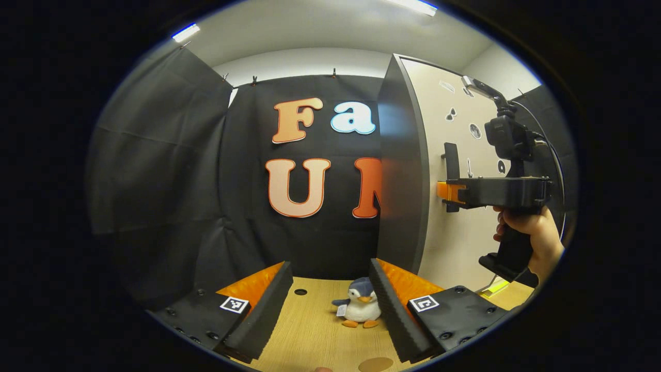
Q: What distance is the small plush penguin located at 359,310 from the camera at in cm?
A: 36.9
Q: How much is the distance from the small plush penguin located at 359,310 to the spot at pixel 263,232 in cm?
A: 61.8
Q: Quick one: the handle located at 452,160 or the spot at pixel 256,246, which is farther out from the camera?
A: spot at pixel 256,246
